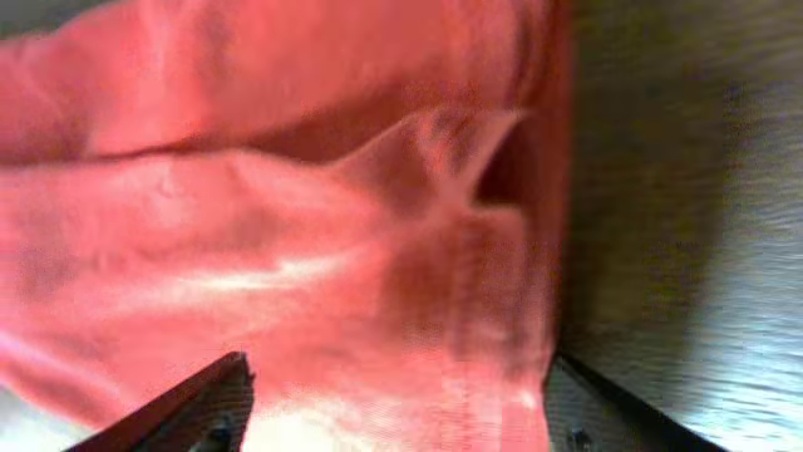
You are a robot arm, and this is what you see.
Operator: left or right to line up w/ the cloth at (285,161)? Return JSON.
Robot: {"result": "left"}
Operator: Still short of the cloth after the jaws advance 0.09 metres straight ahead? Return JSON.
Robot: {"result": false}
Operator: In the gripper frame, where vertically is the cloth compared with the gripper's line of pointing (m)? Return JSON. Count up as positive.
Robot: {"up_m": 0.039}
